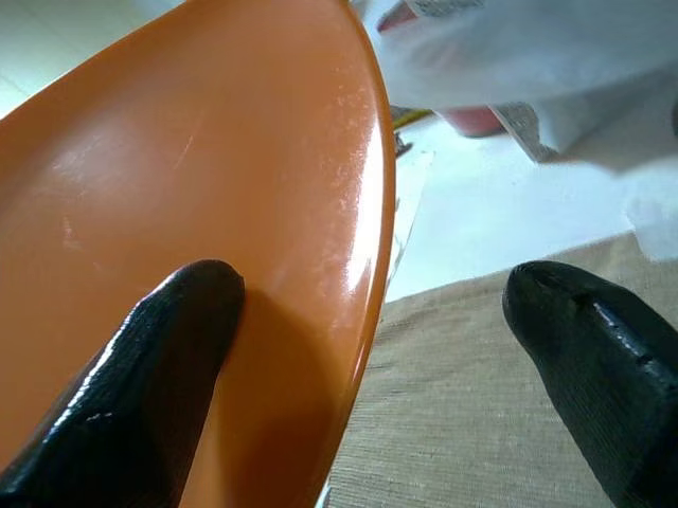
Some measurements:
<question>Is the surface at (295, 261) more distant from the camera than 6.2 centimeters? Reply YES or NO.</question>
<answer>YES</answer>
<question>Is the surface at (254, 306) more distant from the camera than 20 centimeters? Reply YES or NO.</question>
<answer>NO</answer>
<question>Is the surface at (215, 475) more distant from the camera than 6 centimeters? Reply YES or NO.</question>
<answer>YES</answer>
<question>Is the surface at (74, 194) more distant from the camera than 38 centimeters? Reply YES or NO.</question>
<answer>NO</answer>
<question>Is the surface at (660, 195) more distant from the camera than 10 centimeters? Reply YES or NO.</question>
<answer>YES</answer>
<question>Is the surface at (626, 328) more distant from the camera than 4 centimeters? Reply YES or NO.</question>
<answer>YES</answer>
